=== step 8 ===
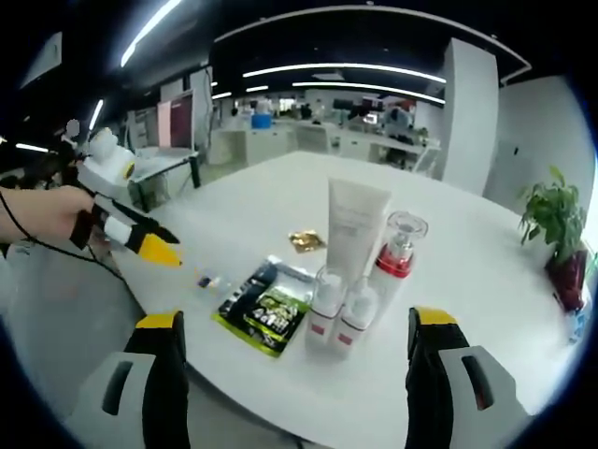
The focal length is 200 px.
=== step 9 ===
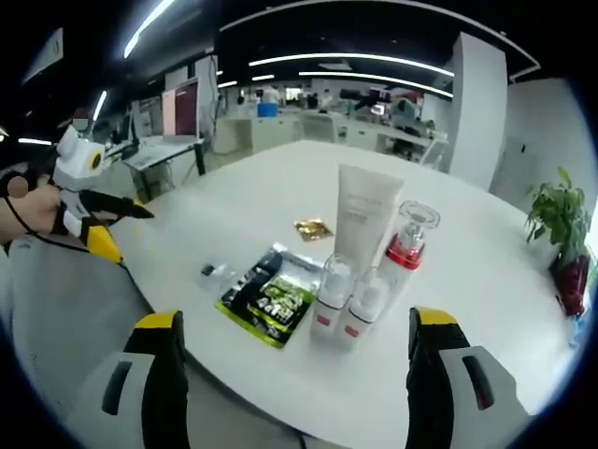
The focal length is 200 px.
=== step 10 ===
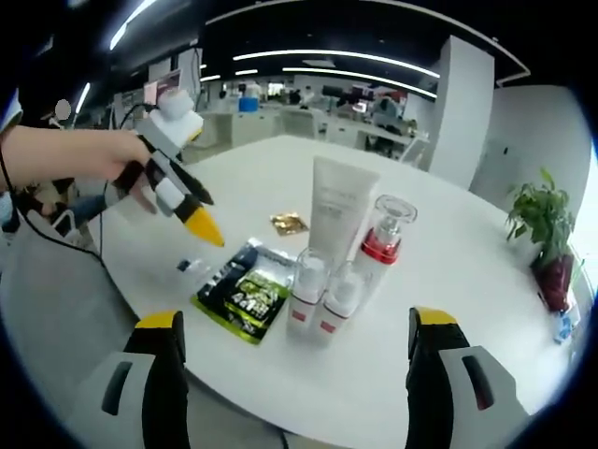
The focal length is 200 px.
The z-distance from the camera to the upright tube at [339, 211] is 18 cm.
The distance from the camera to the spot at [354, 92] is 355 cm.
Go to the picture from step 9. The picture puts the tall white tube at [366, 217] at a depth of 18 cm.
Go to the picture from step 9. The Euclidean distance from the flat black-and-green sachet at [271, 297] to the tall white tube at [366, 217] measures 17 cm.
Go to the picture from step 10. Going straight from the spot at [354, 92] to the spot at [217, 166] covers 431 cm.
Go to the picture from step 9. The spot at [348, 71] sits 335 cm from the camera.
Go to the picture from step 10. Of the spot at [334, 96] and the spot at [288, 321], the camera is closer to the spot at [288, 321].
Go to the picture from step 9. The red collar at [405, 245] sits 16 cm from the camera.
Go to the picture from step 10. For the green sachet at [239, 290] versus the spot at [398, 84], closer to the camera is the green sachet at [239, 290].
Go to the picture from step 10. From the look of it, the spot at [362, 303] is 19 cm from the camera.
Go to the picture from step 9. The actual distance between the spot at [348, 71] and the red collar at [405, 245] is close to 485 cm.
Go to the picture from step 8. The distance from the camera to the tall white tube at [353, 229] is 19 cm.
